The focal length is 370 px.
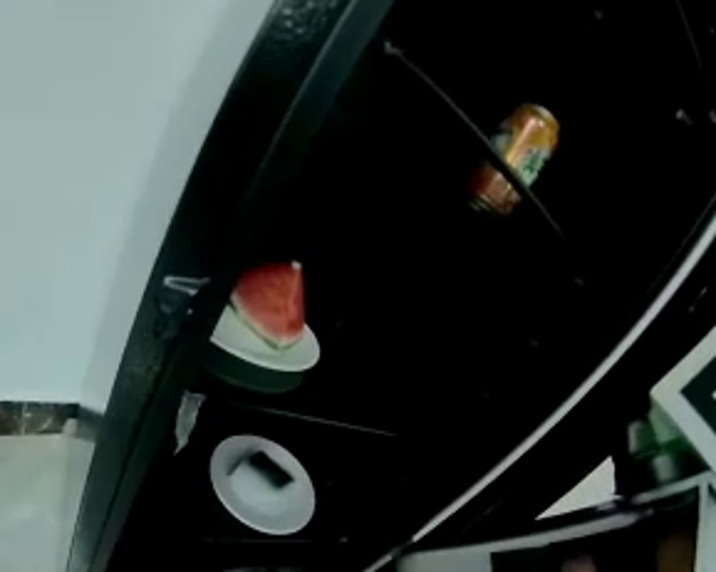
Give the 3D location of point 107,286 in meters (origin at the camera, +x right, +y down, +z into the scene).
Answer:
(-0.323, -0.016, 0.428)

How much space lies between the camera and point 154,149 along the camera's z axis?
38.6cm

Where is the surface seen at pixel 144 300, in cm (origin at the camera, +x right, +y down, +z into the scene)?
(-8.1, 0.2, 13.1)

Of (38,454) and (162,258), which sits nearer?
(162,258)

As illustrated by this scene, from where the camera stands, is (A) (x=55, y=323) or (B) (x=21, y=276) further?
(A) (x=55, y=323)

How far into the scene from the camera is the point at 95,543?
0.174 m

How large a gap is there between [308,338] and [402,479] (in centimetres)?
20.5

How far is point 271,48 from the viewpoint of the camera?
0.375 feet

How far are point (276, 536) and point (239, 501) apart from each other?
0.080 m

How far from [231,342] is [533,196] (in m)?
0.223

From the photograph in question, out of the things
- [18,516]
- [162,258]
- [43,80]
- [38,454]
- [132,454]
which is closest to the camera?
[162,258]

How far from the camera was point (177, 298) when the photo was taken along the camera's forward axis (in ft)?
0.443

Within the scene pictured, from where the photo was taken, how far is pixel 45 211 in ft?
1.120

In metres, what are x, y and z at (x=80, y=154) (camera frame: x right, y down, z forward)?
(-0.283, -0.161, 0.340)

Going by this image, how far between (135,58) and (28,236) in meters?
0.231

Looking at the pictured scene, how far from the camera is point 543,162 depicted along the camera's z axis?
0.379 meters

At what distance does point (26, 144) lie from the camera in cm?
30.0

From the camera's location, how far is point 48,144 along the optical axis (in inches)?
12.39

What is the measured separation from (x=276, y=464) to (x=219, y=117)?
0.421 m

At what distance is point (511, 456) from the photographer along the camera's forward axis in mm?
356

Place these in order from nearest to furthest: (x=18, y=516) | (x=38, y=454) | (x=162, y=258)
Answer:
(x=162, y=258)
(x=18, y=516)
(x=38, y=454)

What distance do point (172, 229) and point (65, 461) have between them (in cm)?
61.9
